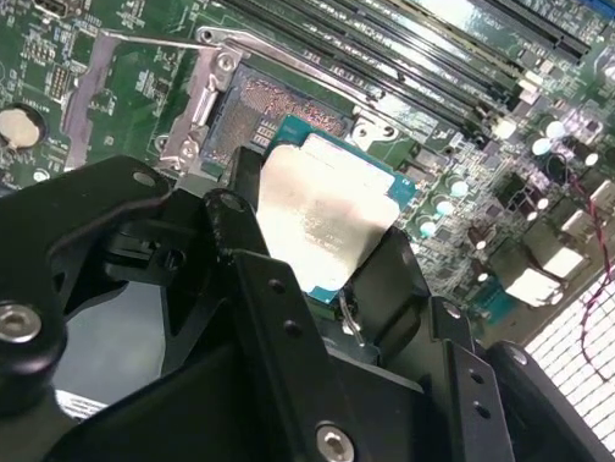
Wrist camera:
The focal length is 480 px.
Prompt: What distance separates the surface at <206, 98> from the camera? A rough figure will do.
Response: 22 cm

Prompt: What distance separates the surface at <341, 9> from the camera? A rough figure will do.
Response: 20 cm

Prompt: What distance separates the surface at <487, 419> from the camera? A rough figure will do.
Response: 8 cm

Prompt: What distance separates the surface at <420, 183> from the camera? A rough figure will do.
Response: 25 cm

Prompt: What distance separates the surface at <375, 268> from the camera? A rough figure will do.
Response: 15 cm

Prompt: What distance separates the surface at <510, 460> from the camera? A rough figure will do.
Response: 8 cm

